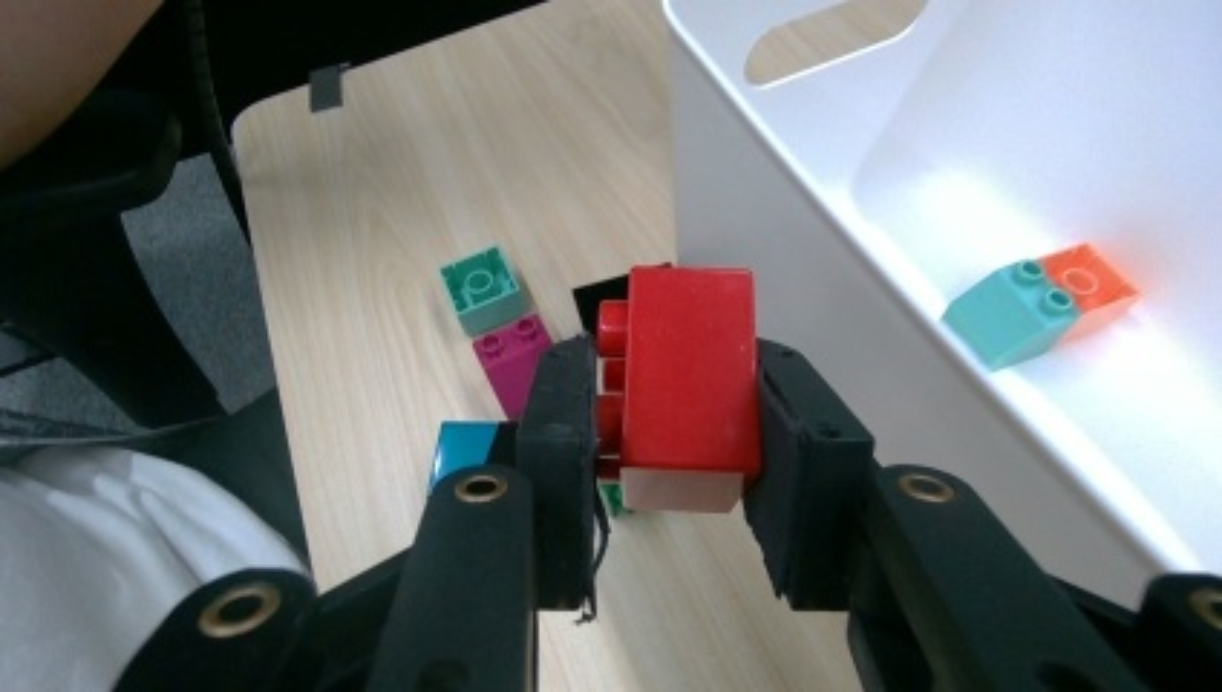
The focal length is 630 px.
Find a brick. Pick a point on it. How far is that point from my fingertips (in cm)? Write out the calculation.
Where the fingertips would meet: at (659, 382), depth ~ 11.2 cm
Brick: at (690, 382), depth ~ 9.3 cm
Ahead = object depth - fingertip depth = 9.3 - 11.2 = -1.9 cm
Right of the fingertips ~ 0.3 cm
Down from the fingertips ~ -0.1 cm
Straight-line distance = sqrt(ahead**2 + right**2 + down**2) = sqrt((-1.9)**2 + 0.3**2 + (-0.1)**2) = 1.9 cm
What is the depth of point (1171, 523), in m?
0.23
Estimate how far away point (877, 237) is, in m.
0.31
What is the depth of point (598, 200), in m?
0.35
